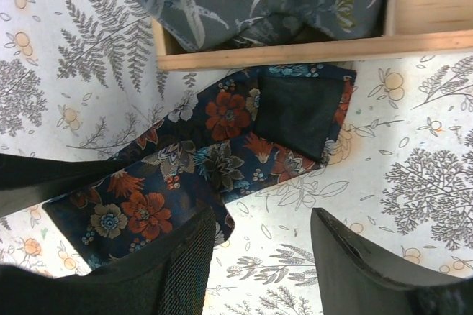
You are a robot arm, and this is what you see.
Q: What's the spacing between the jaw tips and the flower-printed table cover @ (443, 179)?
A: about 121 millimeters
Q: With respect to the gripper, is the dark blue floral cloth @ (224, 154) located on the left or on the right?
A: left
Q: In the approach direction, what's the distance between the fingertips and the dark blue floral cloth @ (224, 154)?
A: about 56 millimeters
